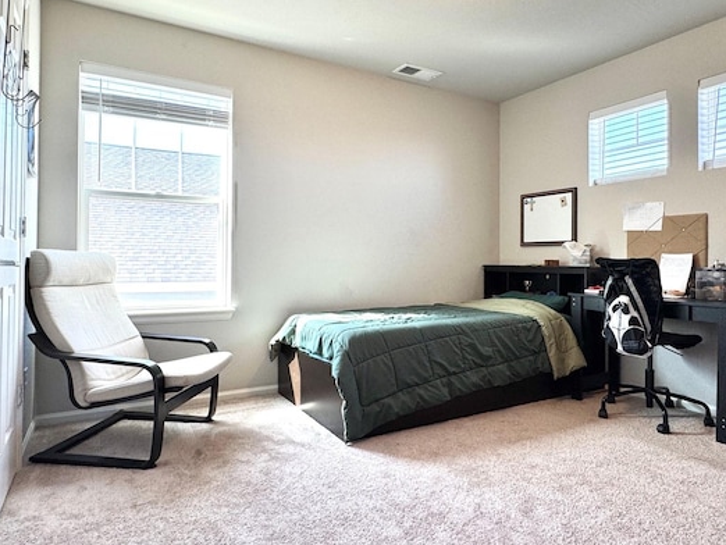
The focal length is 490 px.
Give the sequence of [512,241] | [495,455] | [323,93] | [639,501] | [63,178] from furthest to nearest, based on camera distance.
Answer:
[512,241], [323,93], [63,178], [495,455], [639,501]

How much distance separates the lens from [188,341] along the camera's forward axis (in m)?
3.05

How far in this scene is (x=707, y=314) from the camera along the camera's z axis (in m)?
2.77

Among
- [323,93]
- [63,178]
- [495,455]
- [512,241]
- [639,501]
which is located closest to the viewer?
[639,501]

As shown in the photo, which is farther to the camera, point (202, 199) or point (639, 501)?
point (202, 199)

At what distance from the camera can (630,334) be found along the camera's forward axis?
2922 mm

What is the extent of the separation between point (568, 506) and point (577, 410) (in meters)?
1.43

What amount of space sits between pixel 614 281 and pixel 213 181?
2780 millimetres

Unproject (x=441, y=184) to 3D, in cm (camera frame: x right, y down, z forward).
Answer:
(73, -82, 449)

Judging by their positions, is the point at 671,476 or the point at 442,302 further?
the point at 442,302

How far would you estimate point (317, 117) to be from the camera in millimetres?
3863

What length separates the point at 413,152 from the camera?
14.2 ft

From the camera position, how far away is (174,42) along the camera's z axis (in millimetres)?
3331

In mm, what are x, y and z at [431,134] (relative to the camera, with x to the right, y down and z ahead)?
(632, -1272, 4427)

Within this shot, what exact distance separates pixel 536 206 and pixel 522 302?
3.57 feet

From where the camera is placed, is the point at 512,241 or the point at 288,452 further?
the point at 512,241

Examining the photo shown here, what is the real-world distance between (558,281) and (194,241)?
9.36 feet

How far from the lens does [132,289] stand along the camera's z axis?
3289 mm

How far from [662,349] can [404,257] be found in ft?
6.85

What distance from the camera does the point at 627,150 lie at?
3668 mm

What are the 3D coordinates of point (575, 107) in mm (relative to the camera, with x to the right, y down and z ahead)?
(1790, -1393, 4039)

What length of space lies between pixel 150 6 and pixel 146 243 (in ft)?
4.96

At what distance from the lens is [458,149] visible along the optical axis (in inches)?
180
